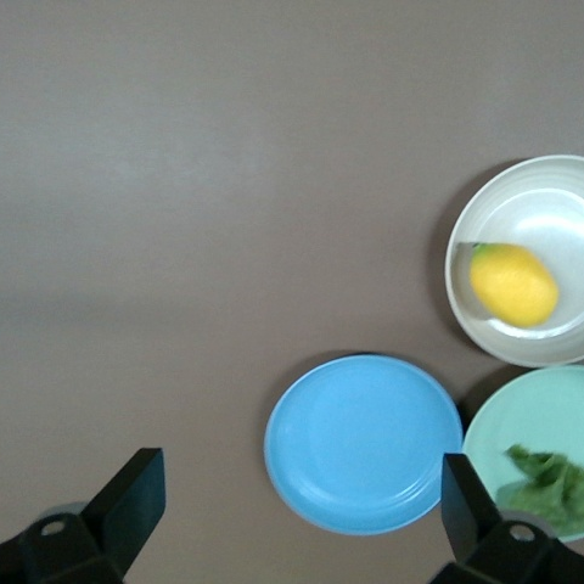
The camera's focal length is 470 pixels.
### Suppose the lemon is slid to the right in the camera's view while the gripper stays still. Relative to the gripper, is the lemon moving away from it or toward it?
away from it

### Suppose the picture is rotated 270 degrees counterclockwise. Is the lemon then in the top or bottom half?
bottom

